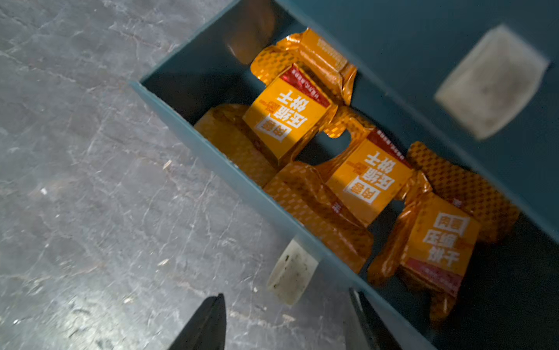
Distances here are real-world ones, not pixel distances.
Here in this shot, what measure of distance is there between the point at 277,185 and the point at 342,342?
0.302 feet

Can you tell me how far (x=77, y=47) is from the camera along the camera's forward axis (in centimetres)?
17.4

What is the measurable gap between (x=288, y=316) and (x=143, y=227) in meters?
0.10

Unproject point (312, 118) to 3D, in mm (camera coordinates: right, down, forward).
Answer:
(20, -31, 153)

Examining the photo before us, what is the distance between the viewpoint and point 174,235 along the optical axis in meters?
0.15

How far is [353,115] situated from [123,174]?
145mm

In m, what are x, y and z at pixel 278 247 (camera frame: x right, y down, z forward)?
(0.000, 0.040, 0.158)

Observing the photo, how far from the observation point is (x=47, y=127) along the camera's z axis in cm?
16.2

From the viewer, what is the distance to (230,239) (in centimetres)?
15.7

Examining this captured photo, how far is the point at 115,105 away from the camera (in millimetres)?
168

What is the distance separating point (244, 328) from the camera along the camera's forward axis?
14.8 cm

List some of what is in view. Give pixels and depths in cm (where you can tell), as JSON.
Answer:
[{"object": "orange cookies", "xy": [289, 114], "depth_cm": 15.3}, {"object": "floor", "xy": [35, 147], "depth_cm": 15.9}, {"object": "drawer", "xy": [438, 5]}]

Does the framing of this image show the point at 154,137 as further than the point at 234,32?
Yes

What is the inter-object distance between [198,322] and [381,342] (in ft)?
0.17

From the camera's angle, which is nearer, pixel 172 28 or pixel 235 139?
pixel 235 139

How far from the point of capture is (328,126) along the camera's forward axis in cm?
16.2

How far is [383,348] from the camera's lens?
0.07 metres

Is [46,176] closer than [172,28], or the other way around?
[46,176]
